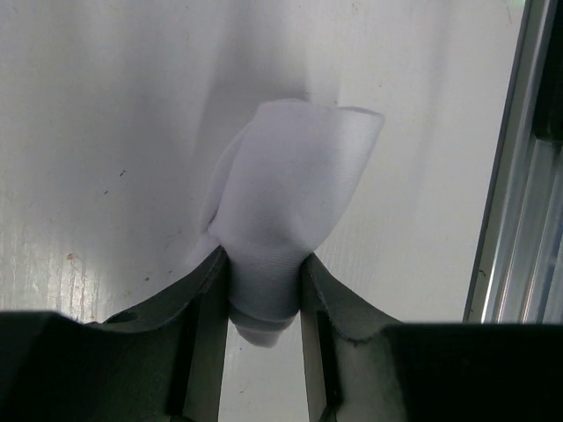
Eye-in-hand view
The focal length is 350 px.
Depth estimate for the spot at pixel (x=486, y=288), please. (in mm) 237 millimeters
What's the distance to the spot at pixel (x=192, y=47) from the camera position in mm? 143 millimeters
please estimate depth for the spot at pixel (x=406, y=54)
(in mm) 183 millimeters
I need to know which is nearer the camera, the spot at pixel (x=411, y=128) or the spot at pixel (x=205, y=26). the spot at pixel (x=205, y=26)
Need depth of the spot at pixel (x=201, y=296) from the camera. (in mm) 91 millimeters
